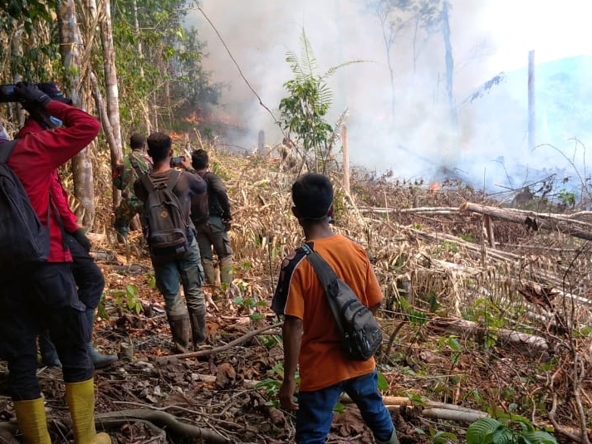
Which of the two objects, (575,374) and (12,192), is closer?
(12,192)

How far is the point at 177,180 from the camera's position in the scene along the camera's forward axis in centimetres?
417

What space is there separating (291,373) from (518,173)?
22284 millimetres

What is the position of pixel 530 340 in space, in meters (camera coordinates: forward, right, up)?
(4.47, 1.97, -1.00)

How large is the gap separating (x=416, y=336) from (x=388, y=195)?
7759 mm

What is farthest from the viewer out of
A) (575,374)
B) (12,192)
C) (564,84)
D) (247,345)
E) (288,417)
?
(564,84)

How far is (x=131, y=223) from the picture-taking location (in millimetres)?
8508

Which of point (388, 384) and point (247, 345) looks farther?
point (247, 345)

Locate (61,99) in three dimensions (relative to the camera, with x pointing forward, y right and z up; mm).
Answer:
(2699, -1150, 600)

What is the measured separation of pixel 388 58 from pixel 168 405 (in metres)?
33.2

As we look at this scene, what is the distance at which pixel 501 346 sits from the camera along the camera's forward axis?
15.5 ft

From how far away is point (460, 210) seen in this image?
9.33m

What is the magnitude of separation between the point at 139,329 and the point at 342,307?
3118mm

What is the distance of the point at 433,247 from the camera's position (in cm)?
751

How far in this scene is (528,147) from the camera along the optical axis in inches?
1015

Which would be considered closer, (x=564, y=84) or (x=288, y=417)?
(x=288, y=417)

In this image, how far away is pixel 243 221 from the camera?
8065mm

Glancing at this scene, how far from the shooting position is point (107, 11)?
786cm

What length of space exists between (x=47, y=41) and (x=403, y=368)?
6323 mm

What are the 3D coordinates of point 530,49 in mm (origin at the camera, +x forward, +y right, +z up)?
(27342, 11895, 8728)

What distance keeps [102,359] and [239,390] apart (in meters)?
0.94

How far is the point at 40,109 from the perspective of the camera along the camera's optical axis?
2.63 m

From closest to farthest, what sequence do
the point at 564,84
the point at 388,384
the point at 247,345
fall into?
the point at 388,384 → the point at 247,345 → the point at 564,84
